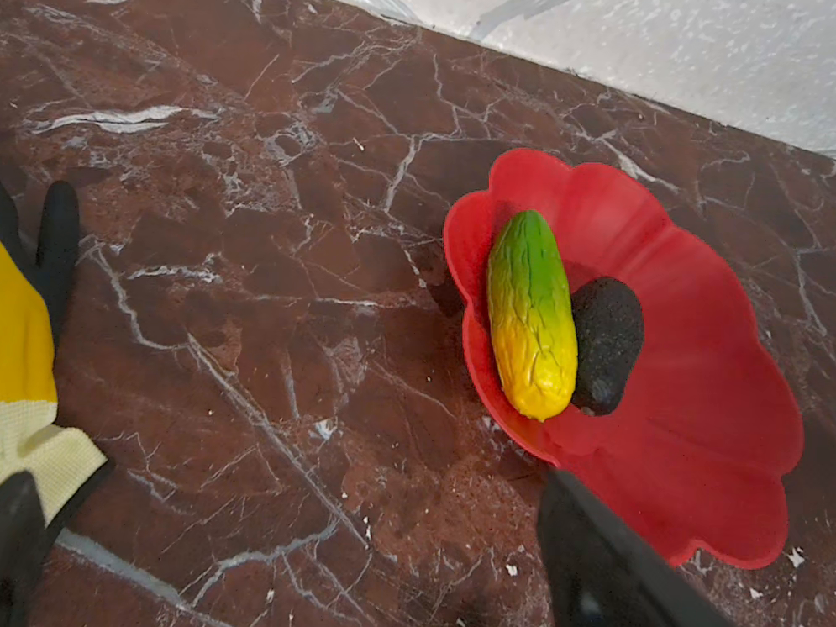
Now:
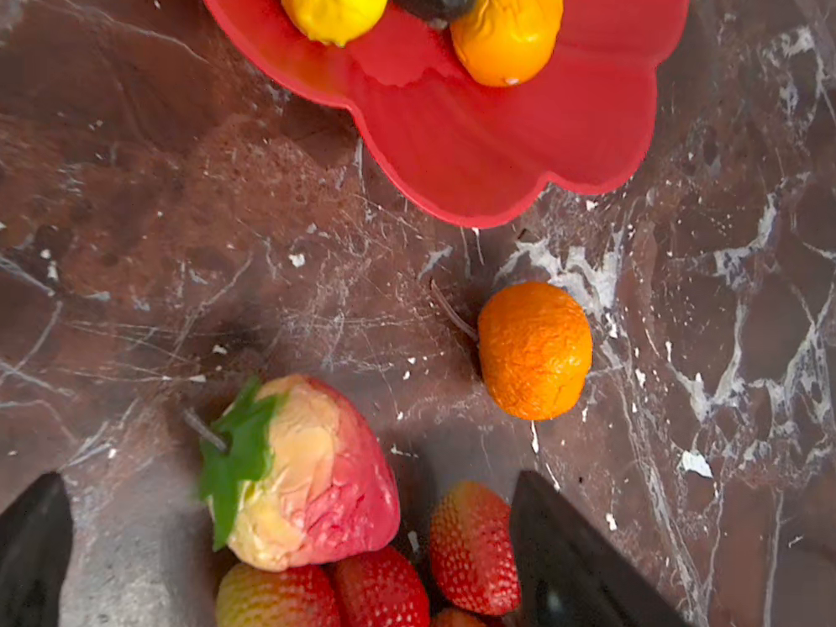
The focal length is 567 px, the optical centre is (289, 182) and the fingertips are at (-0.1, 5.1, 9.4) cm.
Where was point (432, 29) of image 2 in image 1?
[598, 418]
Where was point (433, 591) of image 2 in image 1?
out of view
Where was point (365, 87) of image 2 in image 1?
[555, 452]
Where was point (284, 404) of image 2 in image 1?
out of view
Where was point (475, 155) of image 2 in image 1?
[639, 515]
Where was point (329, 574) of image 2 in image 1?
out of view
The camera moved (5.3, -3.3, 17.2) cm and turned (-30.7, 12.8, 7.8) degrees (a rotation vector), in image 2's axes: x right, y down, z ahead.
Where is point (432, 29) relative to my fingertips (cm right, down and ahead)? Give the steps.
In image 1: (598, 418)
Lens distortion: small, but non-square pixels can throw off triangulation
Depth by eye ≈ 25.7 cm
Right of the camera ≈ 6.5 cm
Down from the camera ≈ -6.5 cm
Offset = (right, down, depth) - fingertips = (6.5, -6.5, 25.7) - (-0.1, 5.1, 9.4) = (6.6, -11.6, 16.3) cm
Between the fingers? no
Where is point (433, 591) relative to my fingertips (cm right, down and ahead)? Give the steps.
In image 1: out of view, so can't triangulate
Depth by eye ≈ 21.6 cm
Right of the camera ≈ 5.5 cm
Down from the camera ≈ 14.6 cm
Offset = (right, down, depth) - fingertips = (5.5, 14.6, 21.6) - (-0.1, 5.1, 9.4) = (5.6, 9.5, 12.2) cm
Between the fingers? no
